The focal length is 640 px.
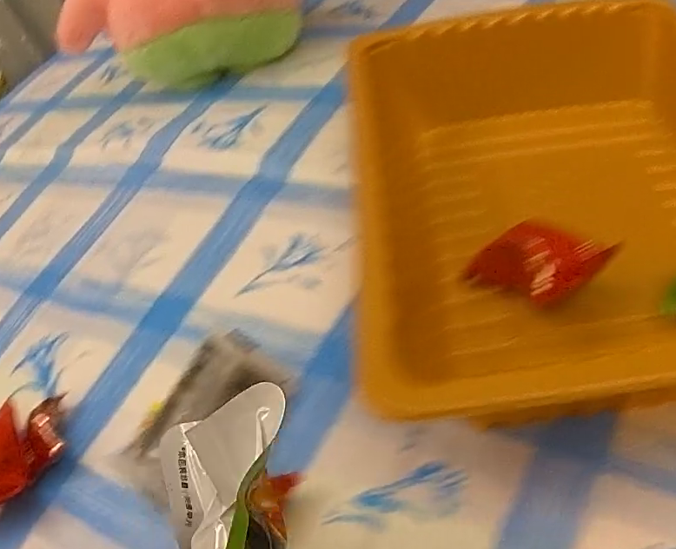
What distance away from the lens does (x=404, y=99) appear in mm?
401

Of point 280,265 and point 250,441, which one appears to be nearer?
point 250,441

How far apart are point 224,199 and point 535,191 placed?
0.20 metres

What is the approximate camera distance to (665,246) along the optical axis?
307mm

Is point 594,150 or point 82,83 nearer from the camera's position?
point 594,150

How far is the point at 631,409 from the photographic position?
25.2cm

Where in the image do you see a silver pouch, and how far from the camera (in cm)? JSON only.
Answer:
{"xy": [215, 477], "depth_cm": 13.0}

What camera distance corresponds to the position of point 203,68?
531 millimetres

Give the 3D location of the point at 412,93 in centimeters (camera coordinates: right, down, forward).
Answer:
(4.9, -11.6, 40.2)

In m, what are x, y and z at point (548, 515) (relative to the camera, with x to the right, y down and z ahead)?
(0.084, 0.088, 0.231)

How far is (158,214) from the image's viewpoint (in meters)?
0.44

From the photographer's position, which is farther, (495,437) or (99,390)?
(99,390)

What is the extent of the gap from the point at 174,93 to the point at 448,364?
0.40m

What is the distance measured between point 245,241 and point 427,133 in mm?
136

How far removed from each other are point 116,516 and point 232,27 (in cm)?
38.8

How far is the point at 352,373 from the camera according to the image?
30.4 centimetres

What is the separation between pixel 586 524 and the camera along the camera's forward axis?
0.736 ft

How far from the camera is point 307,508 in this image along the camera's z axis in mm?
259
